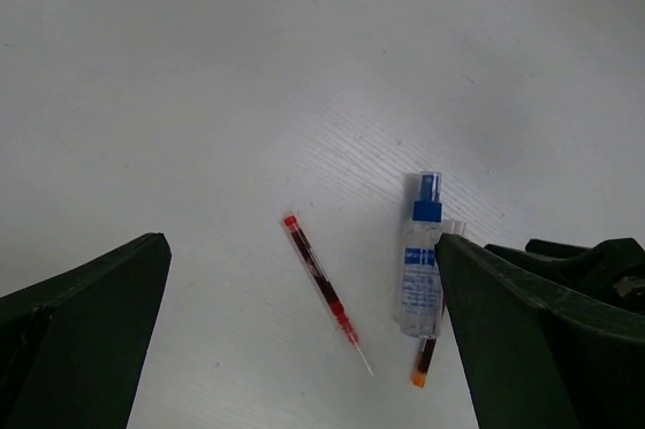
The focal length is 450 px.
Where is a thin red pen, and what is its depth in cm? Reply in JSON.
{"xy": [295, 230], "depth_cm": 34.5}
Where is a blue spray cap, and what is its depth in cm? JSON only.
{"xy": [427, 207], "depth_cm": 35.6}
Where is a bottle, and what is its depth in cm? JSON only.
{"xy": [420, 290], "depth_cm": 35.3}
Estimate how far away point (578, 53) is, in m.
0.42
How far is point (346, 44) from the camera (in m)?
0.36
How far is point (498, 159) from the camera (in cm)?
39.7
